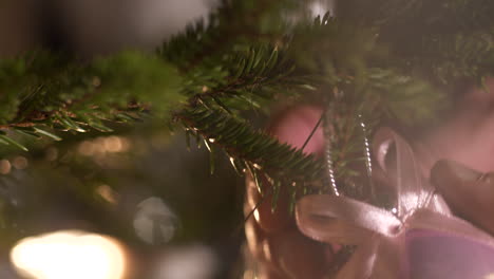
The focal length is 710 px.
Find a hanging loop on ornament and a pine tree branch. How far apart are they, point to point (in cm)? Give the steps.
Hanging loop on ornament: pixel (329, 152), depth ≈ 29.2 cm
Pine tree branch: pixel (250, 145), depth ≈ 30.0 cm
Difference across the image ≈ 3.3 cm
Depth difference = 30.0 − 29.2 = 0.8 cm
Total distance = √(difference across the image² + depth difference²) = √(3.3² + 0.8²) = 3.4 cm
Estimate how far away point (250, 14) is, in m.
0.353
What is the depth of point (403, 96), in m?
0.286
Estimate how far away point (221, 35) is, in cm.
34.3
